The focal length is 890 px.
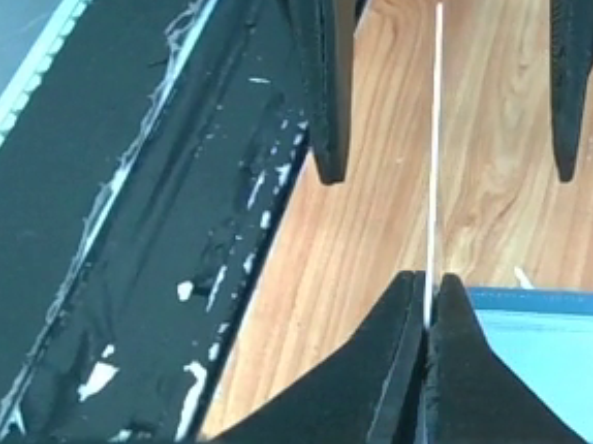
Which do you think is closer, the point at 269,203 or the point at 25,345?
the point at 25,345

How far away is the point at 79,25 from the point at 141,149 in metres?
0.07

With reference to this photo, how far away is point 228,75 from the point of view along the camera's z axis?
0.41 m

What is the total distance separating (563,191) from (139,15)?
20.8cm

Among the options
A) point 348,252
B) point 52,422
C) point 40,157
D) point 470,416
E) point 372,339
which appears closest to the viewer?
point 470,416

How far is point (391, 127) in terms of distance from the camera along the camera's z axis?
0.39 m

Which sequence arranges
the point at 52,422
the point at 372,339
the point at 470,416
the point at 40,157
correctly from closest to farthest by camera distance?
the point at 470,416 → the point at 372,339 → the point at 52,422 → the point at 40,157

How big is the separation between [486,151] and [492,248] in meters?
0.05

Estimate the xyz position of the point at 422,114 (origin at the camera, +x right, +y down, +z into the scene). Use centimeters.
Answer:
(5.7, -4.8, 39.2)

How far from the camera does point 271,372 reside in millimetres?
339

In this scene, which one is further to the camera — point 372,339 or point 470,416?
point 372,339

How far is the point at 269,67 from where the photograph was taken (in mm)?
409

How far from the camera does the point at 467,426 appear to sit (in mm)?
84

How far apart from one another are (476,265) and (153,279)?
126 millimetres

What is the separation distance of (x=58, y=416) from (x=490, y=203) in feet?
0.60

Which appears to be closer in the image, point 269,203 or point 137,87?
point 269,203

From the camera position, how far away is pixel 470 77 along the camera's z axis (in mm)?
401

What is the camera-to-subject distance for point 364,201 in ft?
1.22

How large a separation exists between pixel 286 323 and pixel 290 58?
12.9 cm

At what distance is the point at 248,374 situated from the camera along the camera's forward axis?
0.34m

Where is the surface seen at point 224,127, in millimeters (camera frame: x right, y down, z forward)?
(-29, -41, 394)

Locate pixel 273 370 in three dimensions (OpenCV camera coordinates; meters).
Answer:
(-0.007, 0.055, 0.339)

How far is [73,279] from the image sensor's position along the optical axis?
36.0 centimetres
